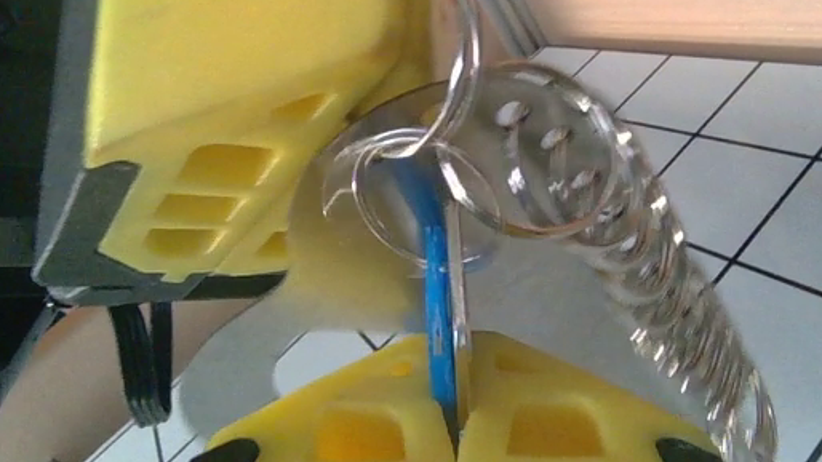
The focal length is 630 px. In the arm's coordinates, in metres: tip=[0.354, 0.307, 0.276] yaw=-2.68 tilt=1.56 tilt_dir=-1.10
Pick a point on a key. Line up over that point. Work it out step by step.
Key: pixel (442, 307)
Going straight down, the gripper lands at: (454, 372)
Error right in the image ≈ 0.009 m
Error up in the image ≈ -0.009 m, after correcting for the viewing angle (in raw pixels, the point is above the landing spot)
Image right, in the arm's axes = (cos(yaw), sin(yaw)) = (cos(-2.68), sin(-2.68)) = (-0.895, -0.445)
Image up, in the arm's axes = (-sin(yaw), cos(yaw)) = (0.445, -0.895)
Move = error right × image right + error up × image up = 0.009 × (-0.895, -0.445) + (-0.009) × (0.445, -0.895) = (-0.012, 0.004) m
Target = tip + move = (0.354, 0.307) + (-0.012, 0.004) = (0.342, 0.311) m
Distance to move = √((-0.012)² + 0.004²) = 0.013 m
Lined up already (within 0.02 m)? 0.013 < 0.02, so yes
